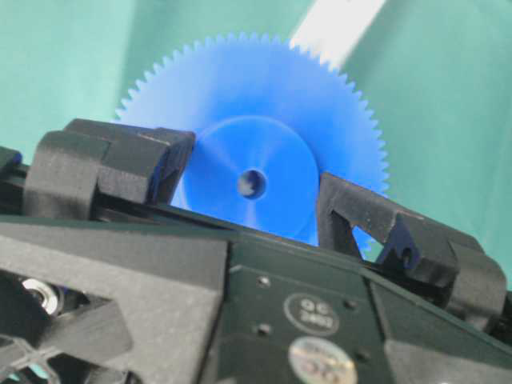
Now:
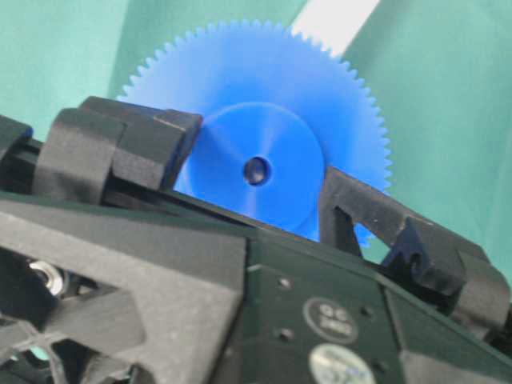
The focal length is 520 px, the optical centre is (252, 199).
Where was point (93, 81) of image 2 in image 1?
[99, 99]
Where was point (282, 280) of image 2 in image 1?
moved
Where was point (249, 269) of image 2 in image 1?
moved
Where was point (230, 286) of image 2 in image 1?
moved
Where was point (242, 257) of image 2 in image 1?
moved
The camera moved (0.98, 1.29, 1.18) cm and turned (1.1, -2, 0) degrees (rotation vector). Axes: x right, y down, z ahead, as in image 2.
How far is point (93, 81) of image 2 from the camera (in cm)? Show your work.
In image 1: (99, 99)
Lens distortion: small
With the camera's turn undone = (99, 99) rotated by (-1.1, 2, 0) degrees = (119, 110)
Disparity in y = 110 - 81 = 29 px
Pixels from centre = 110 - 199 = -89 px
Depth = (focal length · move down - pixels from centre · move ahead) / disparity = (520 · 1.29 - (-89) · 1.18) / 29 = (670.8 - (-105.02)) / 29 = 775.82 / 29 = 26.8 cm
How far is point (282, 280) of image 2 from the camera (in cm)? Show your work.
In image 1: it moved, so can't triangulate
Depth by eye ≈ 9.1 cm
